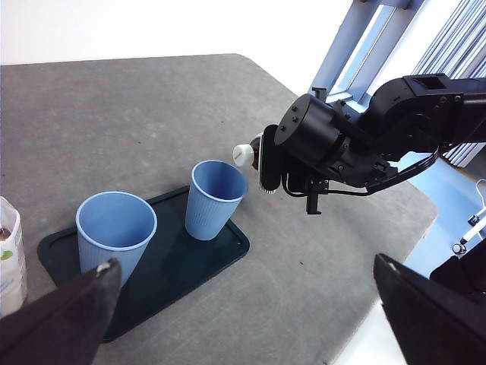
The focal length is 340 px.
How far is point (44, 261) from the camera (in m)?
0.427
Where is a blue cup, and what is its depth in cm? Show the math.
Pixel: (218, 189)
Opposite edges: (210, 239), (222, 161)
Apparent size = √((222 − 210)² + (239 − 161)²) = 79 px
Actual size ≈ 12.3 cm
Depth = focal length × actual size ÷ apparent size = 340 × 12.3 ÷ 79 = 52.9 cm
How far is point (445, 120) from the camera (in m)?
0.324
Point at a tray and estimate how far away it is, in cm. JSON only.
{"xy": [178, 262], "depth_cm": 49.5}
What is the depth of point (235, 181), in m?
0.522
